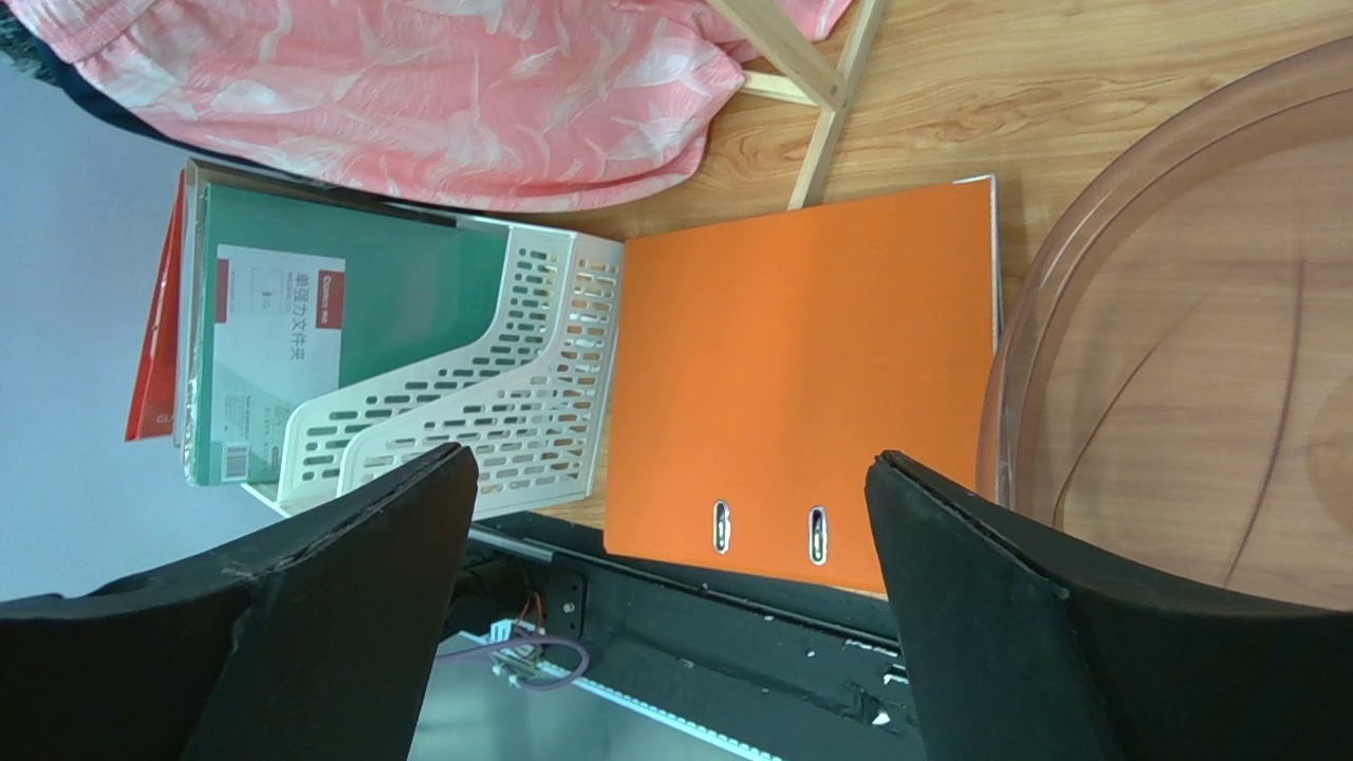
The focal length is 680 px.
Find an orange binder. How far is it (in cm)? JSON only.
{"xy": [810, 318], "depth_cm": 51.9}
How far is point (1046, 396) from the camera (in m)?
0.461
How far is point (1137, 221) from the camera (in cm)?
38.8
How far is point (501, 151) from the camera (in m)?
0.481
